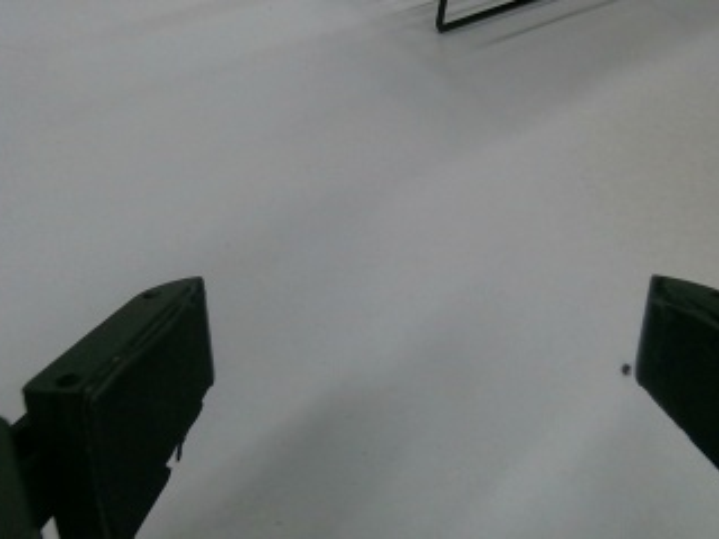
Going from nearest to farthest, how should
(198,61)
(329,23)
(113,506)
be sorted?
1. (113,506)
2. (198,61)
3. (329,23)

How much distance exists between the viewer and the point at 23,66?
0.795 ft

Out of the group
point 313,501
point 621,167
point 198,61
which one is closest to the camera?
point 313,501

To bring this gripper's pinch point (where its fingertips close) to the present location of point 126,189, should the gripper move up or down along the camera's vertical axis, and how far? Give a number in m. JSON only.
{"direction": "up", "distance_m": 0.039}

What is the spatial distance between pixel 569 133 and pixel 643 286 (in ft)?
0.304

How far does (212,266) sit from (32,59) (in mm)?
169

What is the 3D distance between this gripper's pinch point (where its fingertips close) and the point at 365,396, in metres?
0.047

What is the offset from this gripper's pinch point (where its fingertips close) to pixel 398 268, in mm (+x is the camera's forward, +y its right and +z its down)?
(64, 2, -8)

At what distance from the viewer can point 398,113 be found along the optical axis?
23.6cm

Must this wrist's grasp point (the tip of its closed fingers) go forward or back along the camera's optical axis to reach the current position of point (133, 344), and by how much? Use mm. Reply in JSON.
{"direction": "back", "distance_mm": 42}

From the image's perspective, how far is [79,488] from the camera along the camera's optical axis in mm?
63

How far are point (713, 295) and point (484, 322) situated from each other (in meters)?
0.088

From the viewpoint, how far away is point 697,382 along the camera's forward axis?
7.5 centimetres

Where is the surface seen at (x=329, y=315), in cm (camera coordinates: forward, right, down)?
(16.4, -1.0, 1.5)

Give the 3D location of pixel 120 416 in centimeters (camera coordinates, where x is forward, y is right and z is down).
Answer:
(6.6, -3.2, 2.0)

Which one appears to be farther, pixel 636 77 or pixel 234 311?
pixel 636 77

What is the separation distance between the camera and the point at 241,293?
0.549 feet

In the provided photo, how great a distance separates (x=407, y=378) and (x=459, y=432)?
0.022 meters

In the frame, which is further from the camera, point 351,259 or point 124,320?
point 351,259

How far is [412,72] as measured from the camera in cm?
26.0

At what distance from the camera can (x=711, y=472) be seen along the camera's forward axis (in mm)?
137

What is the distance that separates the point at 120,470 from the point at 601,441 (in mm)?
130

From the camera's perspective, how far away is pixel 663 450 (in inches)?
5.53

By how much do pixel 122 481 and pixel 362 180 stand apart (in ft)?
0.517

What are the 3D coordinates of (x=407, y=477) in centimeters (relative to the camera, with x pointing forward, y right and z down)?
(13.3, 1.3, 5.7)

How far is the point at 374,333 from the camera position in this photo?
0.160 m

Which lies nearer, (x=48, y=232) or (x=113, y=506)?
(x=113, y=506)
